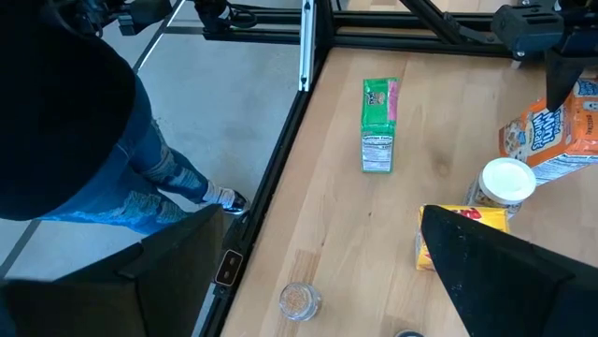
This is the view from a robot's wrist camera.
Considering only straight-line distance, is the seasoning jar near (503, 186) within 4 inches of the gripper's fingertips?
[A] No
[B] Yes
[A]
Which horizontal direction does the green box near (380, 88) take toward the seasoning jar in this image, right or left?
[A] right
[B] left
[A]
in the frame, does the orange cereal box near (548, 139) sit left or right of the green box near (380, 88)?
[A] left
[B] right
[B]
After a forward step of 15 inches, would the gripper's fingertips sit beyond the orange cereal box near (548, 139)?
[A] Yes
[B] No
[A]
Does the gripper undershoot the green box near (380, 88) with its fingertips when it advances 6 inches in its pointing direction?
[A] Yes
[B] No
[A]
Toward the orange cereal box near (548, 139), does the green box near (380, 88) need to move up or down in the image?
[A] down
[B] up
[A]
